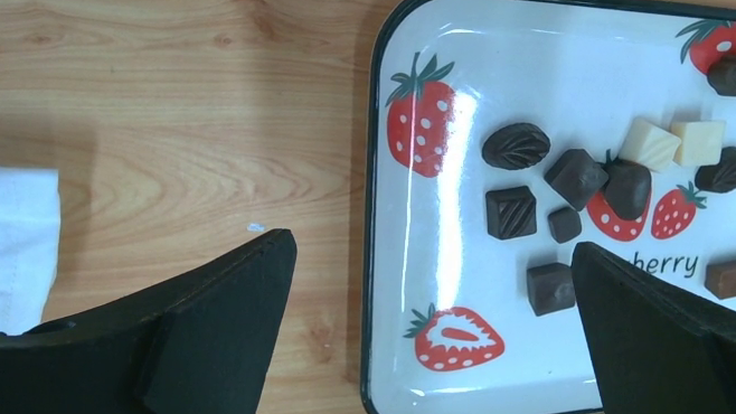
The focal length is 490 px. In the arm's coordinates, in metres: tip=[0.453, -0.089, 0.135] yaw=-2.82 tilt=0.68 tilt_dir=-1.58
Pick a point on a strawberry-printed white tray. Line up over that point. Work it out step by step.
Strawberry-printed white tray: at (477, 46)
Going straight down, the gripper lands at: (381, 171)
Gap right in the picture: about 0.050 m
Gap up in the picture: about 0.065 m
Picture right, in the arm's axes = (cos(yaw), sin(yaw)) = (cos(-2.82), sin(-2.82)) = (-0.949, -0.316)
Picture up, in the arm's axes = (-sin(yaw), cos(yaw)) = (0.316, -0.949)
Move = gap right * picture right + gap up * picture up = 0.050 * (-0.949, -0.316) + 0.065 * (0.316, -0.949) = (-0.027, -0.077) m
Goal = tip + move = (0.453, -0.089) + (-0.027, -0.077) = (0.426, -0.166) m
Distance to move = sqrt((-0.027)^2 + (-0.077)^2) = 0.082 m
Lined up before the move (within 0.02 m)? 0.082 >= 0.02, so no
